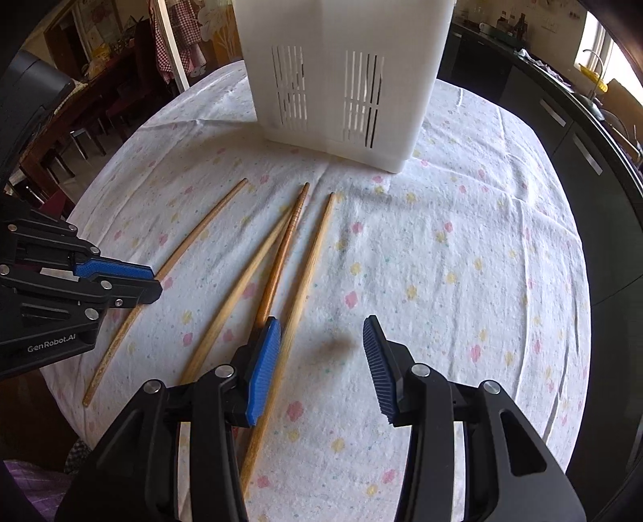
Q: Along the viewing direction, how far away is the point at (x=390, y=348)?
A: The point at (x=390, y=348) appears at a camera distance of 9.4 centimetres.
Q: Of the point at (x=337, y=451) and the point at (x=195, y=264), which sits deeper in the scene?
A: Out of the point at (x=337, y=451) and the point at (x=195, y=264), the one further from the camera is the point at (x=195, y=264).
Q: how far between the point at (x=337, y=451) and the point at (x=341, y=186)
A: A string stretched from the point at (x=337, y=451) to the point at (x=341, y=186) would measure 17.2 centimetres.
